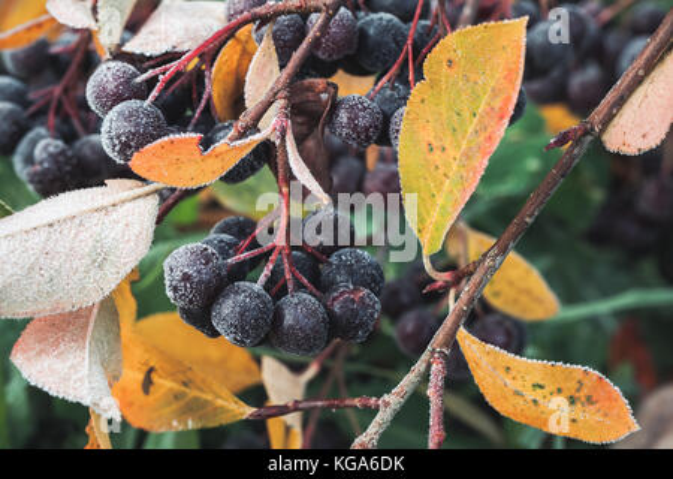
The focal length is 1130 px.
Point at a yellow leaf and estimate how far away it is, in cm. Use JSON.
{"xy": [456, 123], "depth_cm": 18.9}
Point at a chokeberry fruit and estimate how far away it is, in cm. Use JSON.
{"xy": [193, 276], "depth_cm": 18.8}
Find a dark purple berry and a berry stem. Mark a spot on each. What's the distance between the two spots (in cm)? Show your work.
Dark purple berry: at (299, 325), depth ≈ 18.8 cm
Berry stem: at (311, 404), depth ≈ 20.8 cm
Gap in the image plane ≈ 1.6 cm
Depth gap = 20.8 - 18.8 = 2.0 cm
Total distance = √(gap in the image plane² + depth gap²) = √(1.6² + 2.0²) = 2.6 cm
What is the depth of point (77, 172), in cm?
23.4
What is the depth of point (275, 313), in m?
0.192
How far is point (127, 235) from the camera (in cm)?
19.2
